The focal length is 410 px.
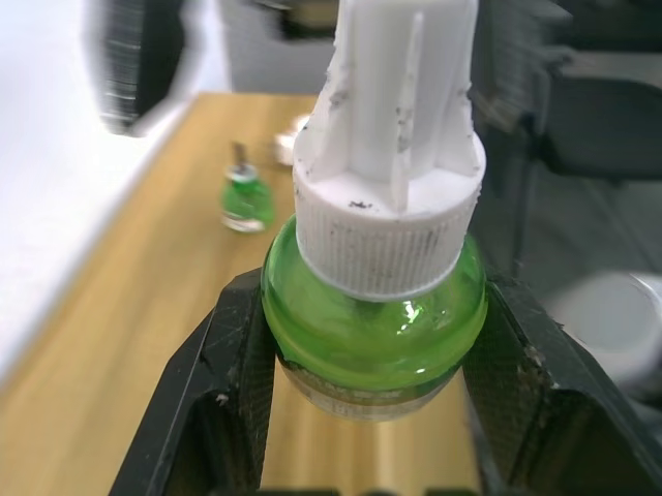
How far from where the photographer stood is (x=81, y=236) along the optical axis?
340 mm

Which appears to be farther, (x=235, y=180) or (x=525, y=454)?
(x=235, y=180)

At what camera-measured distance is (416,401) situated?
70mm

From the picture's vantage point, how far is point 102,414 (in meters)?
0.247

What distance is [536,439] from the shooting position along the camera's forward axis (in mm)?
62

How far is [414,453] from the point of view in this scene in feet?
0.755

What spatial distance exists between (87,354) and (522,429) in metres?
0.292

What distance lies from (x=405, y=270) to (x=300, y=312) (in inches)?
0.76

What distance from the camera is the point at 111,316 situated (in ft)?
0.976

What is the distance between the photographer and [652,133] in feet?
2.743

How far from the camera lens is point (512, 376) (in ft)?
0.215

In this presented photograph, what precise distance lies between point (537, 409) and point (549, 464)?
0.011 m

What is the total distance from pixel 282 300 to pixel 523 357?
0.129 feet

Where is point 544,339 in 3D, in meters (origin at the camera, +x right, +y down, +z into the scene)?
(0.035, 0.015, 0.065)

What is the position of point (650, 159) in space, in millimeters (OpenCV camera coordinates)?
(635, -172, 792)

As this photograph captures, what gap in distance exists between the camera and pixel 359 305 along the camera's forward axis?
6.1 cm

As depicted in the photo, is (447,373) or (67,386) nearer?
(447,373)

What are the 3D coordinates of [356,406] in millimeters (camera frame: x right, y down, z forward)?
(5, 27, 70)

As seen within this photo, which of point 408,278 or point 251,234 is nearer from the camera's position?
point 408,278

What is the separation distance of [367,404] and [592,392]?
3.4cm

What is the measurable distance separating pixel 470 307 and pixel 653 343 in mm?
264
